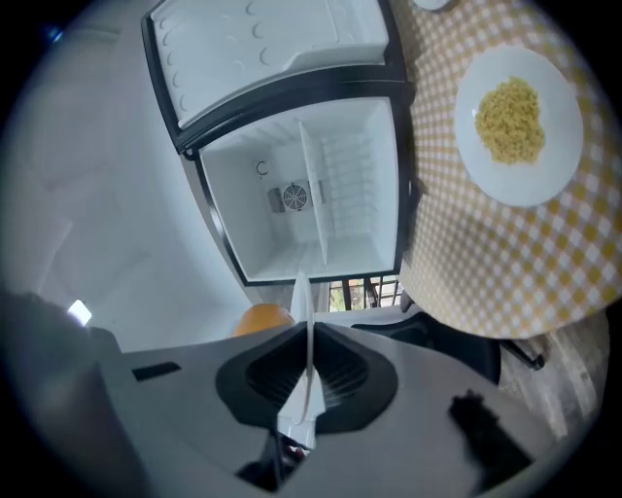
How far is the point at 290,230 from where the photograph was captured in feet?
1.810

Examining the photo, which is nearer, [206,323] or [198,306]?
[206,323]

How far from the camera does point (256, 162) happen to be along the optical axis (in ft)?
1.448

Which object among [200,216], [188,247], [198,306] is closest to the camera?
[200,216]

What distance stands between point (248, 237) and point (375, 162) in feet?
1.393

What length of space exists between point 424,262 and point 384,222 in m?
0.144

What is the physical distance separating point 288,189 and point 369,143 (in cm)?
29.3

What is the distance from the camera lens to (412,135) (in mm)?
224

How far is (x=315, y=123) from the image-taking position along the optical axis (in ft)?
0.895

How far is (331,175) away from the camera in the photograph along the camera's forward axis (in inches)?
18.04

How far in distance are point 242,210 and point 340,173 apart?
1.094ft

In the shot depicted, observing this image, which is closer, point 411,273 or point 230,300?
point 411,273

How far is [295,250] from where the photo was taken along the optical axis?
20.42 inches

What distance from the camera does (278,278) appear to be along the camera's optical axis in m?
0.403

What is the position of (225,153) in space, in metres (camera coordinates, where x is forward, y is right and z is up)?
(0.309, -0.225, 0.250)

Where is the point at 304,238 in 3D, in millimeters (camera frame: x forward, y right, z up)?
(558, -31, 40)

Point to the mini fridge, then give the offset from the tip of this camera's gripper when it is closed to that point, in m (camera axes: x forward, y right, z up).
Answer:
(340, 194), offset (0.378, 0.103, 0.244)

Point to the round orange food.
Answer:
(259, 318)

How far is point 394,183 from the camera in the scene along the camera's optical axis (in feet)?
0.873

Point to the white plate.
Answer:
(301,302)
